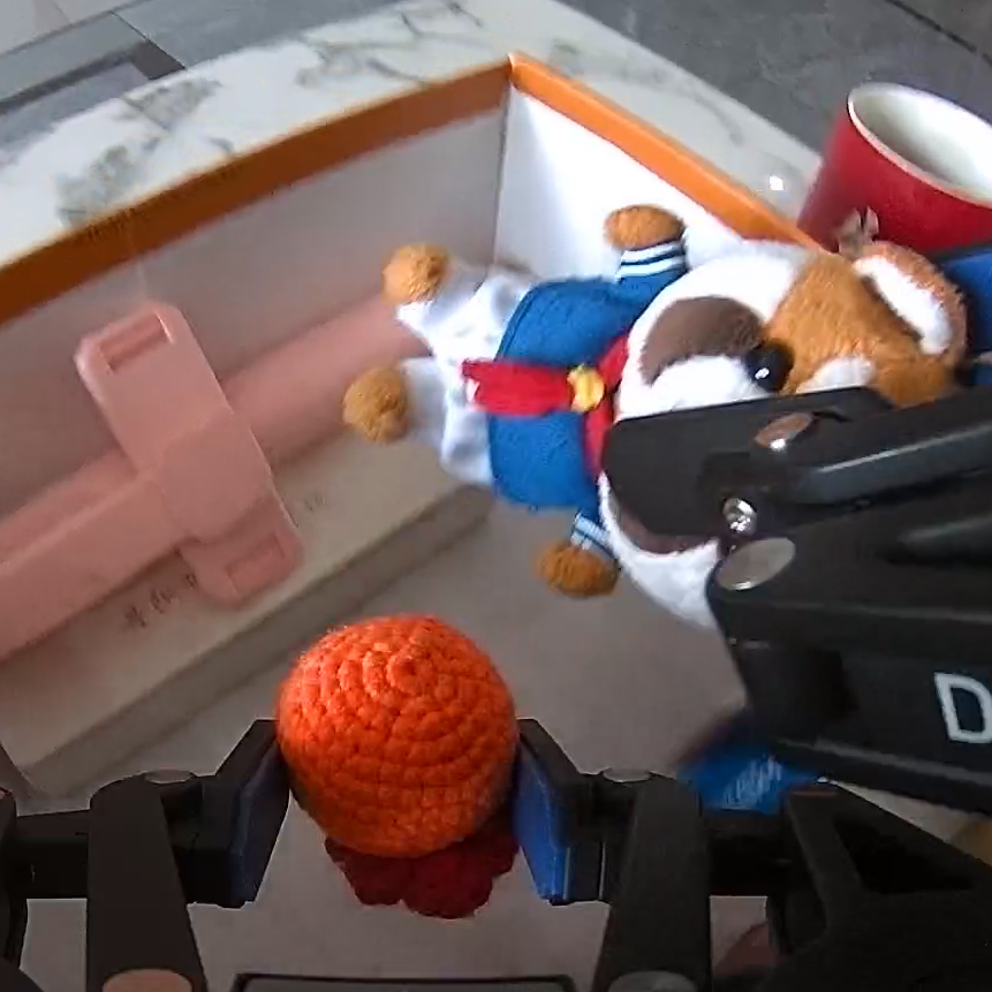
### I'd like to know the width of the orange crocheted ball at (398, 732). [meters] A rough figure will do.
0.04 m

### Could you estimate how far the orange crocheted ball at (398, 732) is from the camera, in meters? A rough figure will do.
0.13 m

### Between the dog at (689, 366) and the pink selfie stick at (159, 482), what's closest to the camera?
the dog

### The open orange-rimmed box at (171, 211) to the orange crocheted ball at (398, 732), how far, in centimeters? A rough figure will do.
13 cm

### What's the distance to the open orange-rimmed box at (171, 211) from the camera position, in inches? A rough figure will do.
7 in

